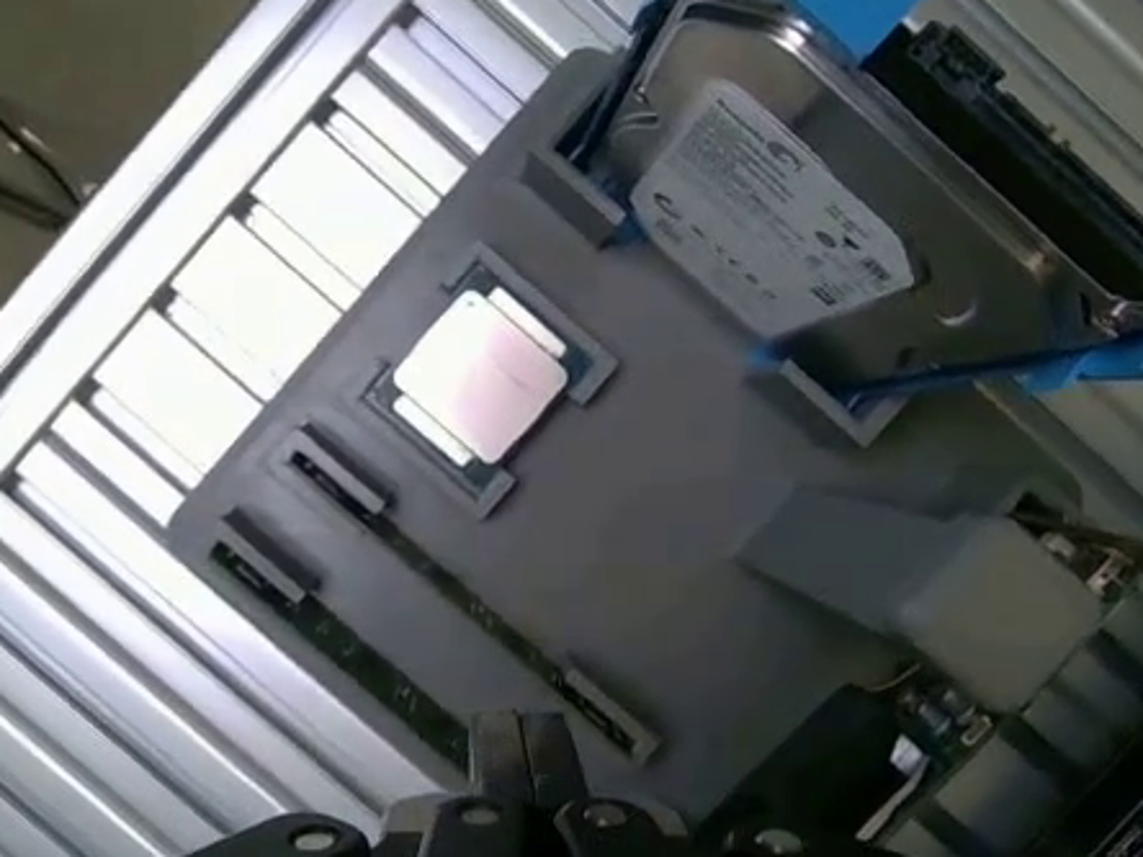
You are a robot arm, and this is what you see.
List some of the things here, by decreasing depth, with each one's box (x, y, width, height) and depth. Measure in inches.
1. green circuit board: [211, 543, 258, 226], 12.8 in
2. green circuit board: [291, 453, 345, 304], 12.7 in
3. gray plastic tray: [167, 54, 906, 762], 12.7 in

